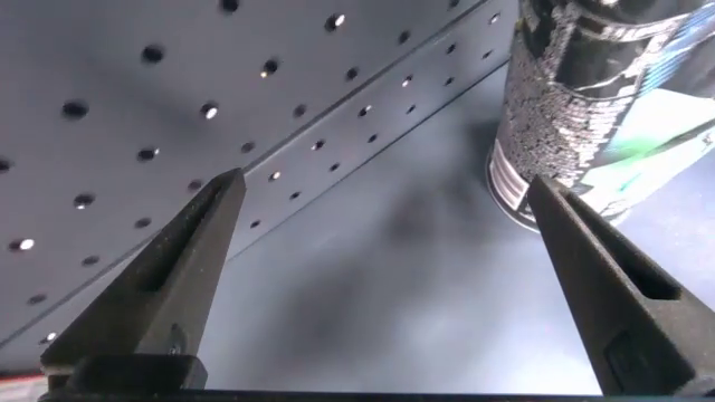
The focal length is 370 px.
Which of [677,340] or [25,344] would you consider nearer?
[677,340]

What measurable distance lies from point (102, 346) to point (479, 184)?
0.163 m

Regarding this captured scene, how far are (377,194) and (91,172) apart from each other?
0.122 m

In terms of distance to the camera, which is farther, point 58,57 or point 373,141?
point 373,141

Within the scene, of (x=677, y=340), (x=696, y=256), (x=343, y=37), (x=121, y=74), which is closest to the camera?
(x=677, y=340)

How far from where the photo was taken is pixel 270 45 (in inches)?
4.24

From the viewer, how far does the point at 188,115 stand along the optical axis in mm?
110

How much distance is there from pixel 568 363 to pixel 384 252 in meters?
0.091

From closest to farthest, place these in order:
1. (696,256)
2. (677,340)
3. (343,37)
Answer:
(677,340) < (343,37) < (696,256)

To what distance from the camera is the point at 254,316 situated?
18.1cm

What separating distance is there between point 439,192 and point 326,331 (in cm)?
8.8

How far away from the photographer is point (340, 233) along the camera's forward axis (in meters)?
0.186

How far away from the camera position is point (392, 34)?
0.131 m

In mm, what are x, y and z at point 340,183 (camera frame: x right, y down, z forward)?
(-9, -12, 193)

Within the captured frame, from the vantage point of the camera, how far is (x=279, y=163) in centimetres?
15.2

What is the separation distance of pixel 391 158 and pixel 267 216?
0.231ft

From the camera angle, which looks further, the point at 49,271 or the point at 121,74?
the point at 49,271

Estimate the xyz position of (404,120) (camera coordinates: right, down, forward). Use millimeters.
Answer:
(24, -42, 181)

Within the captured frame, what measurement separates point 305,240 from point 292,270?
0.017 m

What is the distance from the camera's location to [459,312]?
0.166m

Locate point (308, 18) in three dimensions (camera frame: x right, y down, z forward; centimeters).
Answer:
(-1.4, -5.6, 10.8)

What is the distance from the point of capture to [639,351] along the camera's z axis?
0.076m

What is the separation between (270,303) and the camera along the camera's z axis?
18.1 cm
